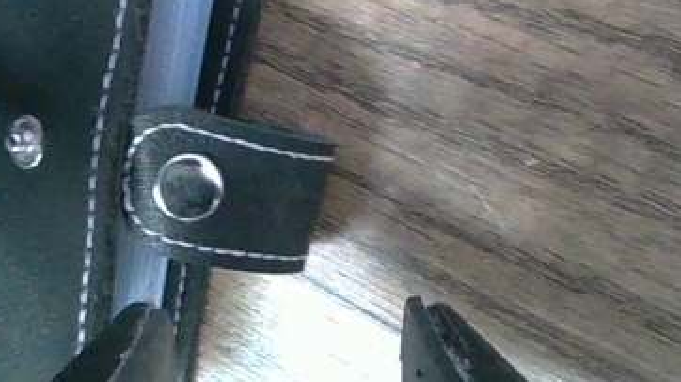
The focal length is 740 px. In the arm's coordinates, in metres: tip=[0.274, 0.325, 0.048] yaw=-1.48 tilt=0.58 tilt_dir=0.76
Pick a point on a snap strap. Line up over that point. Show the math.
Snap strap: pixel (222, 191)
Spot straight below the gripper: (359, 285)
Offset right in the image ≈ -0.013 m
Offset up in the image ≈ 0.018 m
Image right, in the arm's axes = (cos(yaw), sin(yaw)) = (cos(-1.48), sin(-1.48)) = (0.091, -0.996)
Image up, in the arm's axes = (-sin(yaw), cos(yaw)) = (0.996, 0.091)
Move = offset right × image right + offset up × image up = -0.013 × (0.091, -0.996) + 0.018 × (0.996, 0.091) = (0.017, 0.015) m
Goal = tip + move = (0.274, 0.325) + (0.017, 0.015) = (0.291, 0.340) m
Distance to move = √(0.017² + 0.015²) = 0.023 m
Already lined up (within 0.02 m)? 0.023 ≥ 0.02, so no
